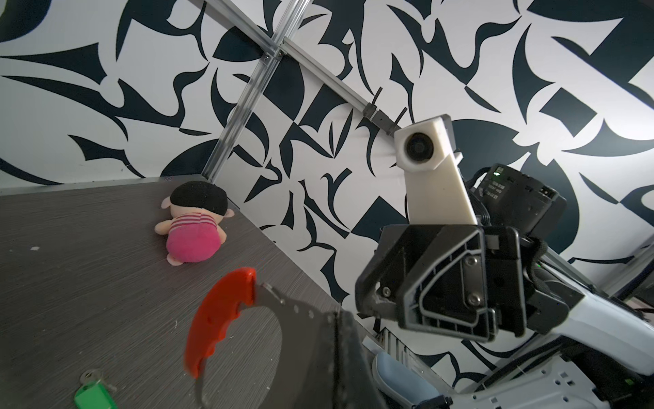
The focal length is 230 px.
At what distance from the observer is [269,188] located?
28.95 inches

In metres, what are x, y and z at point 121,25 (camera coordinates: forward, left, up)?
(0.373, 0.351, 0.260)

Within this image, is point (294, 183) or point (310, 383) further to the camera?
point (294, 183)

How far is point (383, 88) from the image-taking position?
61.2 centimetres

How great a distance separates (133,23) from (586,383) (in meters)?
0.85

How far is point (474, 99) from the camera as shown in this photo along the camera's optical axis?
566mm

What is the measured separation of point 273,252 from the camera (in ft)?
2.12

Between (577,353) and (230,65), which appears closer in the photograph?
(577,353)

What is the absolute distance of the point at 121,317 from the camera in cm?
32.4

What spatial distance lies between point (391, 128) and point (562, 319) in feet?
1.54

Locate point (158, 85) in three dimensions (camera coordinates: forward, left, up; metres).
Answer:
(0.477, 0.370, 0.216)

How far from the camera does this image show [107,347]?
0.962 ft

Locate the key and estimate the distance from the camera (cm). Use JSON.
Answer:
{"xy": [95, 393], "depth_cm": 25.6}

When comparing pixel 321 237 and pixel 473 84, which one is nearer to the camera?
pixel 473 84

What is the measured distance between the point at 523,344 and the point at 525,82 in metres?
0.63

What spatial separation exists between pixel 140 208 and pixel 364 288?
555 millimetres

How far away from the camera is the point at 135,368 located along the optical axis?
0.29 m

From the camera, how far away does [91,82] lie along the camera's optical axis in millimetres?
387
